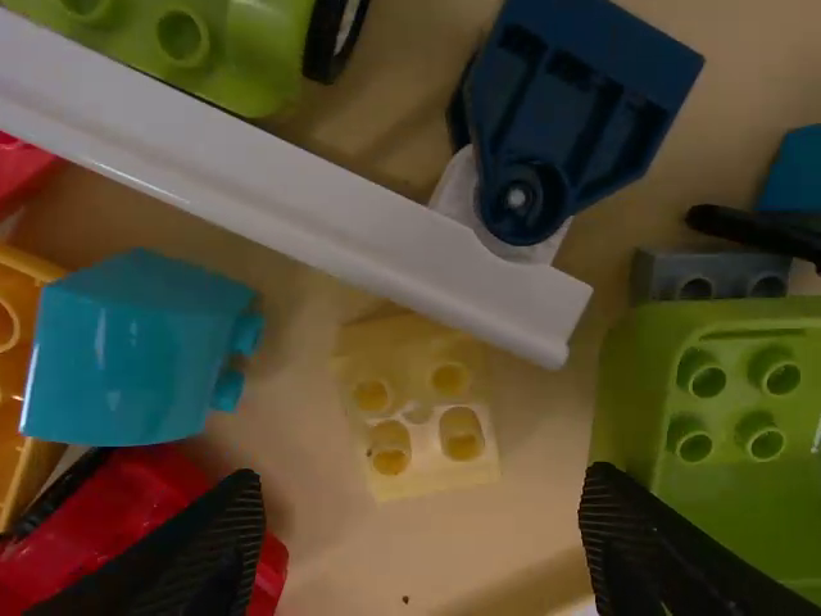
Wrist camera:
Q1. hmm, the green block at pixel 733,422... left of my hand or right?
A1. Confirmed: right.

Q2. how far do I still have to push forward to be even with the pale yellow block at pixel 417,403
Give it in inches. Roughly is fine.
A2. 1 in or so.

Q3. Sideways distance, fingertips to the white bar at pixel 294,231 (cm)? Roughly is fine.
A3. It comes to 2 cm to the left.

